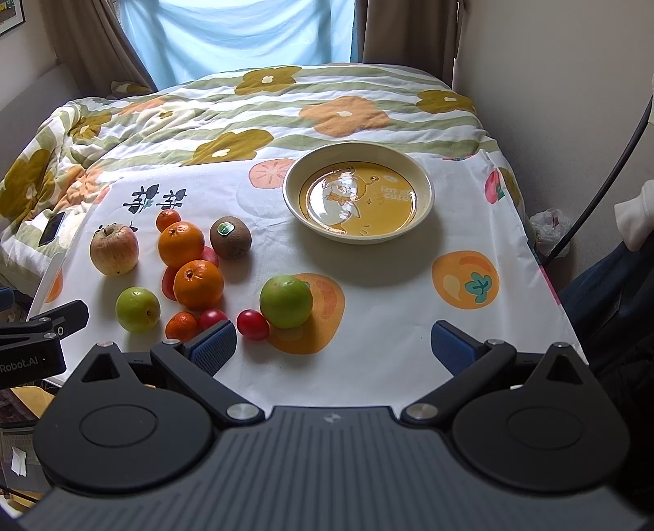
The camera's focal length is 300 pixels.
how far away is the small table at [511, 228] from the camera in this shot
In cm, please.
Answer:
33.4 centimeters
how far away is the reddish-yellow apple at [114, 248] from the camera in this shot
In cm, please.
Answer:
31.3 centimeters
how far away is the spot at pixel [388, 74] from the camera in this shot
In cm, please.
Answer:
114.1 centimeters
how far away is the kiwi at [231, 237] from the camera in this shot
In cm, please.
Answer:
34.3 centimeters
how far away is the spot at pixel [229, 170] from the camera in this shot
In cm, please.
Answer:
48.2 centimeters
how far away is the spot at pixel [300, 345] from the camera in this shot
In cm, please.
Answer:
29.9 centimeters
